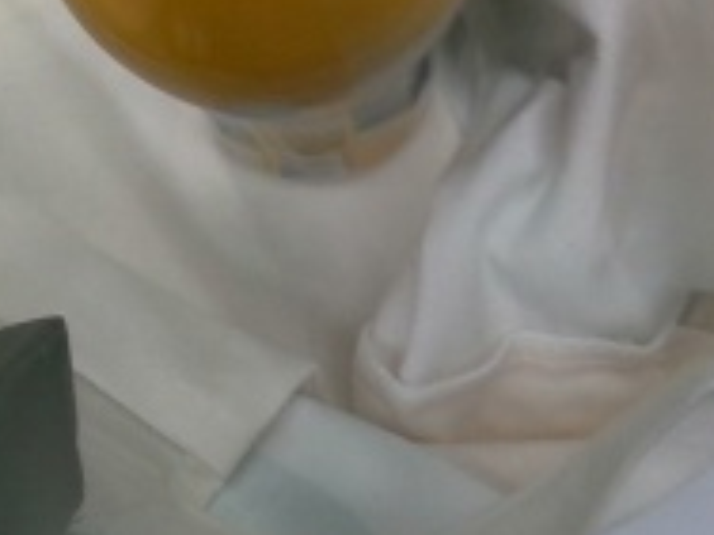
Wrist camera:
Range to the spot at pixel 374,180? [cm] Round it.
The depth is 22 cm.
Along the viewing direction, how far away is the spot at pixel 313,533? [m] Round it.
About 0.17 m from the camera.
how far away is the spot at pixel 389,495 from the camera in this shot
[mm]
I'd estimate 173 mm.
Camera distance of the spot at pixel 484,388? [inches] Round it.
Depth: 7 in.
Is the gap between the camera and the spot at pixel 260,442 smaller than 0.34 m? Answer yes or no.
yes
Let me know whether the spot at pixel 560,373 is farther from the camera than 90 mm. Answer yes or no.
yes
